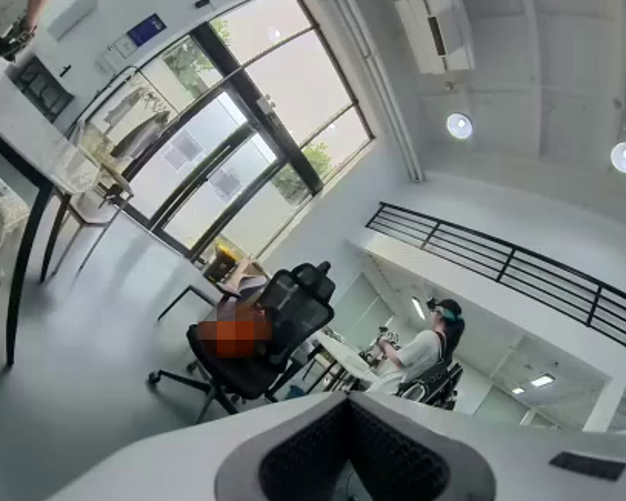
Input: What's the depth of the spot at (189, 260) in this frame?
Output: 3.83 metres
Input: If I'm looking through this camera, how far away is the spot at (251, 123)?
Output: 3.63 metres
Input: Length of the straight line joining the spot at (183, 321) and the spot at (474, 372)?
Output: 7.14 metres
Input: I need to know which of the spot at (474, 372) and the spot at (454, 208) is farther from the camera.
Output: the spot at (474, 372)
